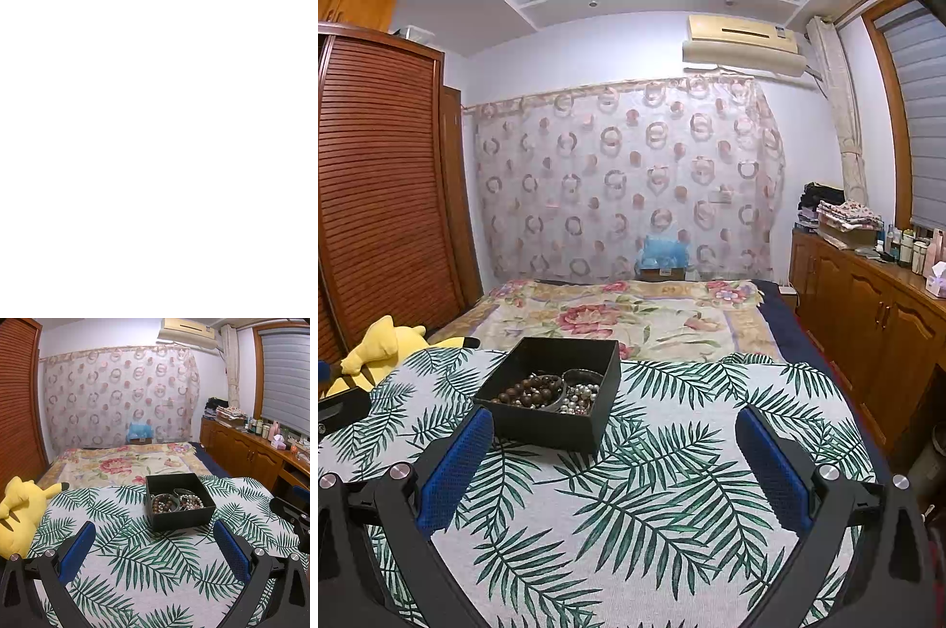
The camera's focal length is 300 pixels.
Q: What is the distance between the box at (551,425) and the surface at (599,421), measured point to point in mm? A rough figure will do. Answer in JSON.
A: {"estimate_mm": 47}
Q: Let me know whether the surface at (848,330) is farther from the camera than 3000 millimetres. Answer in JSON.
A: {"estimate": false}
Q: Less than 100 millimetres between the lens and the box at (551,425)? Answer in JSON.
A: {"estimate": false}
